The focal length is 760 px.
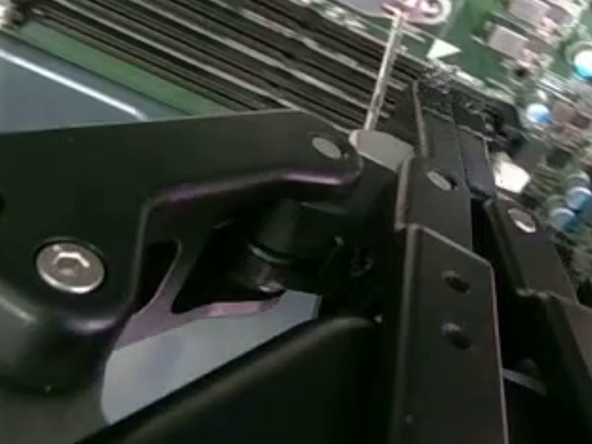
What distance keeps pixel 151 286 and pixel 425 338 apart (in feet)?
0.12

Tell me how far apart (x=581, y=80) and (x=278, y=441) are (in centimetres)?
17.1

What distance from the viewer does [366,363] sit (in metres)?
0.08

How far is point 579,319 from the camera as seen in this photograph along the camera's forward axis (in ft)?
0.31

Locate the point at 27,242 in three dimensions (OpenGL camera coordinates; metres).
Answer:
(-0.025, -0.002, -0.075)

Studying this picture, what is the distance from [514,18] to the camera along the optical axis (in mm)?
199

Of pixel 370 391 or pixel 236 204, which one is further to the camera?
pixel 236 204

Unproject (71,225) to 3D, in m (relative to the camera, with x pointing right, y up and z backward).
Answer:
(-0.023, 0.000, -0.079)

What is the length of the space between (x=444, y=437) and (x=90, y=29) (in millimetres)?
180

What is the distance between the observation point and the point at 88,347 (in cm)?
7.3

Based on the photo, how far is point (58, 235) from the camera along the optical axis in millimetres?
78

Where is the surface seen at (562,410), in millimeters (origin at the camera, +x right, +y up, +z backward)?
(30, -21, -84)

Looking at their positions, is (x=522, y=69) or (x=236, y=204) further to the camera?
(x=522, y=69)

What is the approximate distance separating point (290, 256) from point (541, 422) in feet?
0.13

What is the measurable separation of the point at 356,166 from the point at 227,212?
2.3 centimetres

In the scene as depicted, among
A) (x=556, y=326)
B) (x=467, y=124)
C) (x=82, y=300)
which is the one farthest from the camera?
(x=467, y=124)

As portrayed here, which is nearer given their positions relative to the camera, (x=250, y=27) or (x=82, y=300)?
(x=82, y=300)

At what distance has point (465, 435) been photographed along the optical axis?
0.227 feet

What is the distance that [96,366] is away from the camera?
0.08 meters

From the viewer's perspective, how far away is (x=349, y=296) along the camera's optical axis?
106mm

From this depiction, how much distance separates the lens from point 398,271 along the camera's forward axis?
3.60 inches

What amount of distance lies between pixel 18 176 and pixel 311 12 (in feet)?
0.46

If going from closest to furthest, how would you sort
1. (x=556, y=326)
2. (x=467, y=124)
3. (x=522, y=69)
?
(x=556, y=326)
(x=467, y=124)
(x=522, y=69)
